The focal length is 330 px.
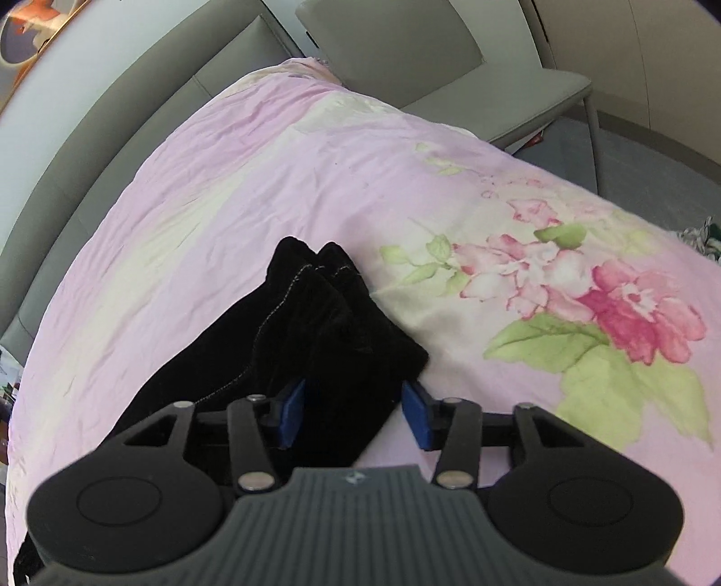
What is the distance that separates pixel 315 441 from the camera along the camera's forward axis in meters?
0.135

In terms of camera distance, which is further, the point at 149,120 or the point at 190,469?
the point at 149,120

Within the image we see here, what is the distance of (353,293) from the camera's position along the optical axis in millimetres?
169

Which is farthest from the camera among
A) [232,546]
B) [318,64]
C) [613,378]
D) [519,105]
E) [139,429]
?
[318,64]

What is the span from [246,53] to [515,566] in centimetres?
121.2

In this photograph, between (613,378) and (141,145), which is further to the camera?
(141,145)

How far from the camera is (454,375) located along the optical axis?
15.0 cm

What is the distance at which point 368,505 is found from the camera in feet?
0.164

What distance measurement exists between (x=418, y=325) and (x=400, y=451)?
0.227 feet

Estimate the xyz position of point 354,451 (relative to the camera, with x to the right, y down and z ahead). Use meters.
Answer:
(0.001, 0.064, 0.135)

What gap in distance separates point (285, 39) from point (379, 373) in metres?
1.190

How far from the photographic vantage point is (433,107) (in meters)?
0.739

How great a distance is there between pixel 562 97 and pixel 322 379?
76.7cm

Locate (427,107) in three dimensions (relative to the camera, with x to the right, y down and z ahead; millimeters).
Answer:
(197, -506, 748)

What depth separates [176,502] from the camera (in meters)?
0.046

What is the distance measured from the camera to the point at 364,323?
6.09 inches

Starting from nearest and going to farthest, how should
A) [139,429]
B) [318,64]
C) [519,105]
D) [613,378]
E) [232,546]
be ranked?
[232,546] < [139,429] < [613,378] < [519,105] < [318,64]

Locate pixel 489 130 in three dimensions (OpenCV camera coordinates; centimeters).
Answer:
(27.3, -34.4, 56.3)

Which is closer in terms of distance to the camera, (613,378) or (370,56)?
(613,378)

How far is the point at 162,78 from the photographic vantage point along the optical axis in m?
0.768

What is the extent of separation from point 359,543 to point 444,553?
0.043 ft

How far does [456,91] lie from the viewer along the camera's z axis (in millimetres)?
740

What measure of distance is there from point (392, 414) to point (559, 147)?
1371mm
